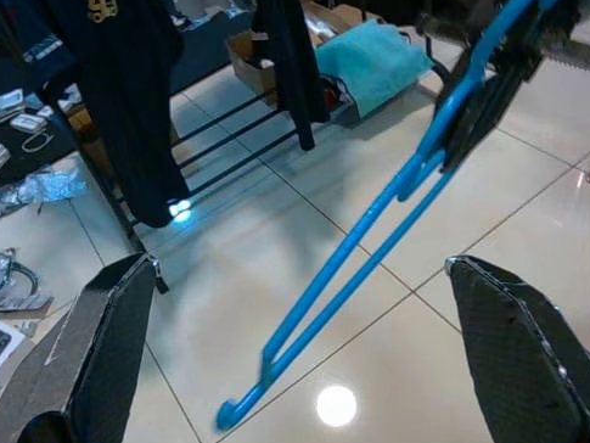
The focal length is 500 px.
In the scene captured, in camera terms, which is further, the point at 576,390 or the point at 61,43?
the point at 61,43

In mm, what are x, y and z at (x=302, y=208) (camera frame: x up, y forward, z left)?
(37, 1396, -19)

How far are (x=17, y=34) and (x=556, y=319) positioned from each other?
91.1 centimetres

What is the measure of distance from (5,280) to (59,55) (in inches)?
31.08

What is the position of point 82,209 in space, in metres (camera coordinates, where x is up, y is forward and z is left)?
(0.036, 1.476, 0.650)

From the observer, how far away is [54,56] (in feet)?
2.597

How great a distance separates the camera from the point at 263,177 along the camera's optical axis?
4.918ft

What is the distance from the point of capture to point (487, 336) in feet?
0.313

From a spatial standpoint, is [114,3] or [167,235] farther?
[167,235]

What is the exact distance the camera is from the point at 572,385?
0.242ft

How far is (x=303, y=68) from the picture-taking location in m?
1.238

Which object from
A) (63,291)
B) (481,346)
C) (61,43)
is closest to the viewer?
(481,346)

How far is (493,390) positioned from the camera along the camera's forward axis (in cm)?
9.2

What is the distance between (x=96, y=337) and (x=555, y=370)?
0.229ft

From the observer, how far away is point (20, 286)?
130.0 cm

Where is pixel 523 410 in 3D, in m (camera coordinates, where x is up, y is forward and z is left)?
(-0.030, 0.082, -0.037)

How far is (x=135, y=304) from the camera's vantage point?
92 millimetres

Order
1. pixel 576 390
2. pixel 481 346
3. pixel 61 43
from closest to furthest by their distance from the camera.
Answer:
pixel 576 390
pixel 481 346
pixel 61 43

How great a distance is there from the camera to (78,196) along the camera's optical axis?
4.973 ft

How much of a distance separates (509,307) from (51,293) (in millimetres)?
1380

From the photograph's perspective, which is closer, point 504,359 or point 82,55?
point 504,359

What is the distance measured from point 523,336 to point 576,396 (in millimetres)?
13
